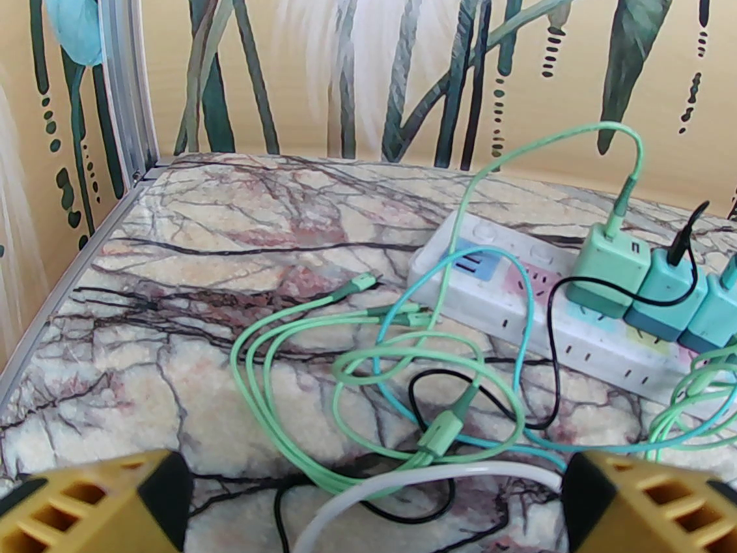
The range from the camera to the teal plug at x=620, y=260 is 21.0 centimetres.
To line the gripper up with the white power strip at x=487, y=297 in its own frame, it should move 7.3 centimetres right and 4.4 centimetres down.
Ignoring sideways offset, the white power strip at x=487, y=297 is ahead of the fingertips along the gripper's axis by 14.5 centimetres.
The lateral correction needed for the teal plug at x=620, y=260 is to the right.
